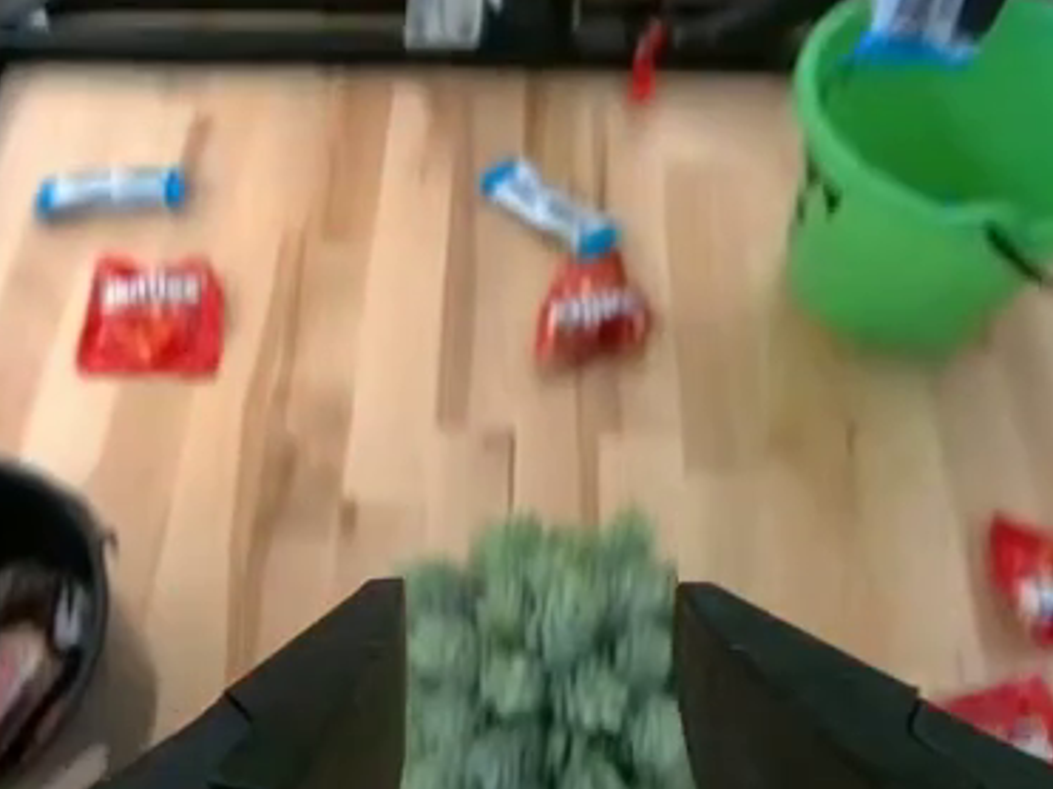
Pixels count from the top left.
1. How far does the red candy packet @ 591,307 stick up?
24 millimetres
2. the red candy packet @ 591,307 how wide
60 millimetres
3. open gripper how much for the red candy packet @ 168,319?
76 millimetres
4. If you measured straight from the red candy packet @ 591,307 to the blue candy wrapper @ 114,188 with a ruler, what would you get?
300 millimetres
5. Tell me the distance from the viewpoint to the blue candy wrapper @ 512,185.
556 millimetres
